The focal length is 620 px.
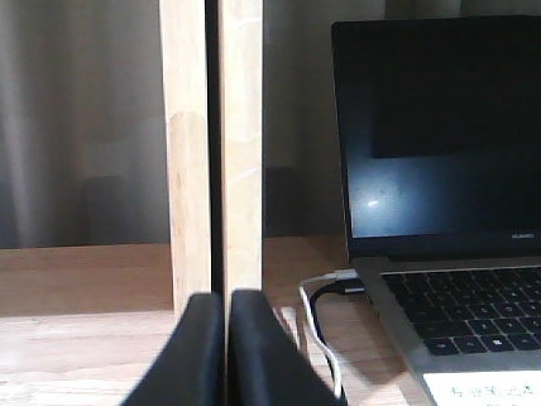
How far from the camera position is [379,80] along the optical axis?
54.5 cm

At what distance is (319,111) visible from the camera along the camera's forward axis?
646mm

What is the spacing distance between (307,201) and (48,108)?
0.933ft

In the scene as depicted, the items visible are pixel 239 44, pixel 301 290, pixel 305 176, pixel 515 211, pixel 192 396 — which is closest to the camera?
pixel 192 396

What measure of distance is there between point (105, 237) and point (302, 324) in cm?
27.8

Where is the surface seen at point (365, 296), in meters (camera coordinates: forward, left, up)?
(0.497, -0.074, -0.073)

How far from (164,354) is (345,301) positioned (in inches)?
15.87

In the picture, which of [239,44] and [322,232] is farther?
[322,232]

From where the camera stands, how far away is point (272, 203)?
0.683 meters

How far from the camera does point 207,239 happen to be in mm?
259

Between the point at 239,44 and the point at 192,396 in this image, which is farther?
the point at 239,44

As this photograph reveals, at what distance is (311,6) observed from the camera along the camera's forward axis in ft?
1.982

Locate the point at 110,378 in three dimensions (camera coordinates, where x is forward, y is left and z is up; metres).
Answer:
(0.397, 0.102, -0.112)

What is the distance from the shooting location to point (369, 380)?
40.8cm

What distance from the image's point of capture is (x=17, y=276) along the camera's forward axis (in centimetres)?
53.2

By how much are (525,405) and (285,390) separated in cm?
33.7

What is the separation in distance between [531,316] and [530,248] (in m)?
0.107

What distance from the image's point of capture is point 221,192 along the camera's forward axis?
0.251 meters

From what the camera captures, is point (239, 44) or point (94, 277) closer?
point (239, 44)

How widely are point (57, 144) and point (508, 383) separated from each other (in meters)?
0.456

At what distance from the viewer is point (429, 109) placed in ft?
1.790

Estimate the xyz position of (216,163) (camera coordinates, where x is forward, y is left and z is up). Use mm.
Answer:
(250, 22, 16)

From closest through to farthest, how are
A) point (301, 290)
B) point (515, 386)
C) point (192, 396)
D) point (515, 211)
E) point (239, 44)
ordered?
1. point (192, 396)
2. point (239, 44)
3. point (515, 386)
4. point (301, 290)
5. point (515, 211)
